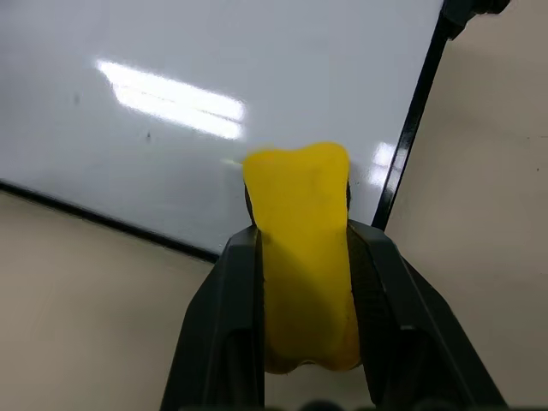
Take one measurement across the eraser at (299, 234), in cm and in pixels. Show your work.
Physical span ≈ 6.0 cm
Edges: (294, 150), (307, 362)
Span in pixels = √((307 − 294)² + (362 − 150)²) = 212 px
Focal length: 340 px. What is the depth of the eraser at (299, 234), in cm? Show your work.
Distance = focal length × physical span ÷ span in pixels = 340 × 6.0 ÷ 212 = 9.6 cm
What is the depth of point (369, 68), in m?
0.123
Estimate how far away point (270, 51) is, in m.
0.125
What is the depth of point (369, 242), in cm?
7.9
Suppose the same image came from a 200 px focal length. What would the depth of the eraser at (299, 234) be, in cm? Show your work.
Distance = focal length × physical span ÷ span in pixels = 200 × 6.0 ÷ 212 = 5.7 cm
